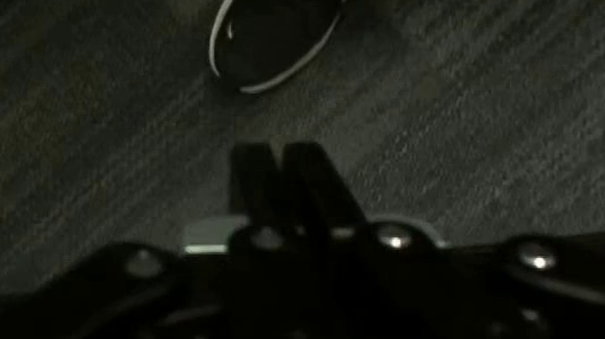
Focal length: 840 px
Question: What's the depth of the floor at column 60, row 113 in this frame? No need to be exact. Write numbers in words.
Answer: ninety-eight centimetres

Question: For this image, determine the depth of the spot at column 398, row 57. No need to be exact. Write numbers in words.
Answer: one hundred six centimetres

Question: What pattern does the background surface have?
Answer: Faint diagonal streaks

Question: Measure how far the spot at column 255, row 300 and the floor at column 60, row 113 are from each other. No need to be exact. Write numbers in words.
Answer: ninety-three centimetres

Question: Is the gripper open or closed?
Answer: The gripper is nearly closed, with only a narrow gap between its fingertips.

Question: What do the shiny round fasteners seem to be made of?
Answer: Metal

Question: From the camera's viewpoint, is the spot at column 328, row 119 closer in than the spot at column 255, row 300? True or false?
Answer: false

